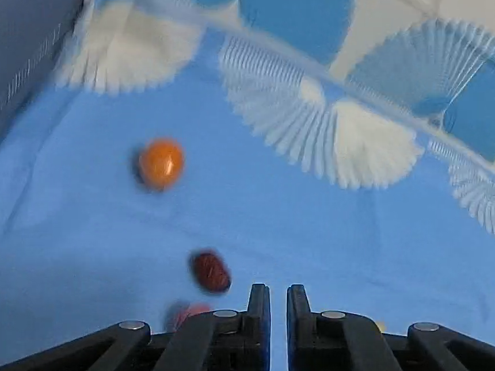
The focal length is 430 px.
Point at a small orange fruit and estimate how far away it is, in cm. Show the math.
Position in the image: (159, 165)
Endpoints: (143, 182), (179, 145)
Size in the image = √((179 - 143)² + (182 - 145)²) = 52 px
True size ≈ 4.1 cm
Distance = focal length × true size / size in the image = 430 × 4.1 / 52 = 33.9 cm
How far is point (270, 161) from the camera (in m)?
0.426
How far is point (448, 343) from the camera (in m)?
0.087
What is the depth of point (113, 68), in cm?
41.4
